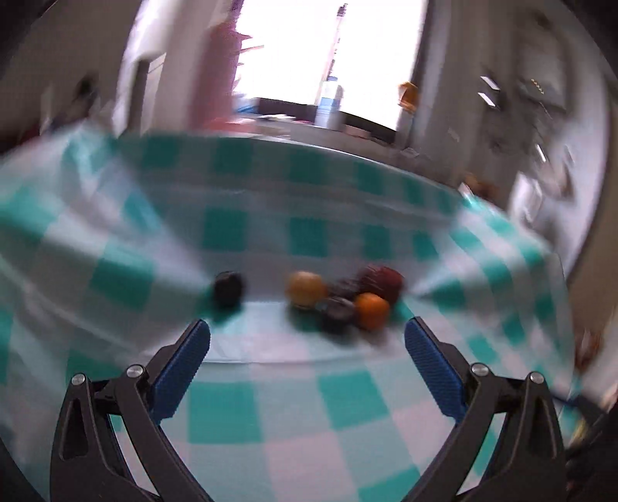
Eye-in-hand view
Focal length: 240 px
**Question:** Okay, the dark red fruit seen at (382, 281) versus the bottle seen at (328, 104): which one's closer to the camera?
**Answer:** the dark red fruit

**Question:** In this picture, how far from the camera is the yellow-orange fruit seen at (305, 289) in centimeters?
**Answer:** 25.7 cm

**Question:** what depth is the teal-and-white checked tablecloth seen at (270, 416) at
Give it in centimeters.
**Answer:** 15.6 cm

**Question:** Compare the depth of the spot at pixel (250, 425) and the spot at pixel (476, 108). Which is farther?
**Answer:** the spot at pixel (476, 108)

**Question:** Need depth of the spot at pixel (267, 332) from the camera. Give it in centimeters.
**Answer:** 23.8 cm

